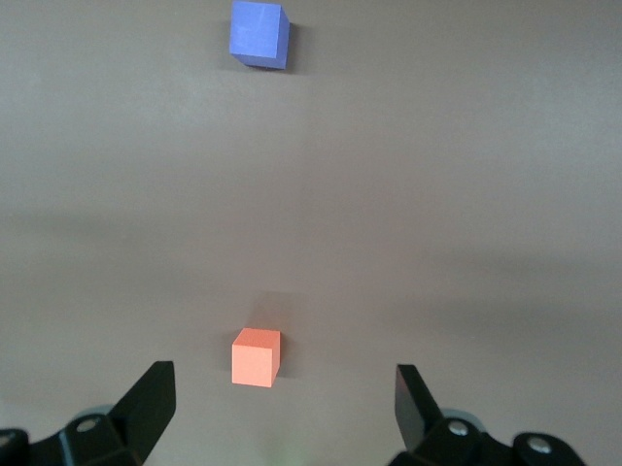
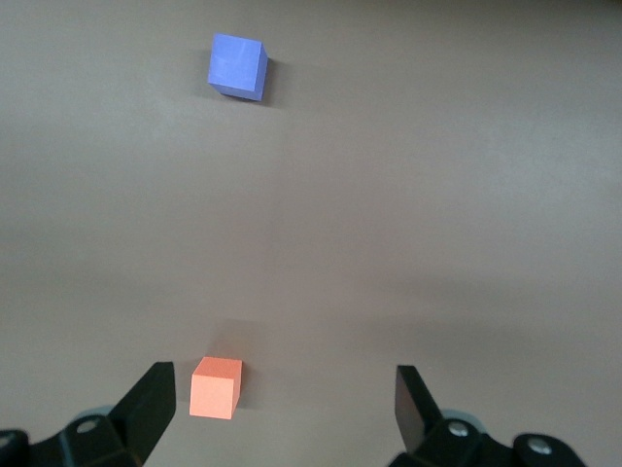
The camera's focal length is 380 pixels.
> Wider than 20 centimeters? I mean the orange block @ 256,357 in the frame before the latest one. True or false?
False
